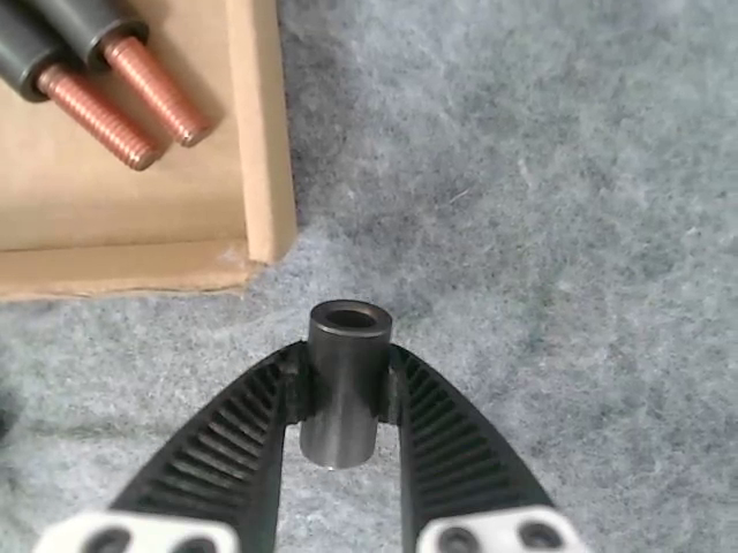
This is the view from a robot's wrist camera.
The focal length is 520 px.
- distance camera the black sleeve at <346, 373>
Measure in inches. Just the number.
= 4.6
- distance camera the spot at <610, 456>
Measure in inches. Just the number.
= 6.1
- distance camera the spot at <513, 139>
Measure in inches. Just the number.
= 5.5
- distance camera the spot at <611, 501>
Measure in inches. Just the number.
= 6.2
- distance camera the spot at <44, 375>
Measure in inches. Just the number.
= 6.2
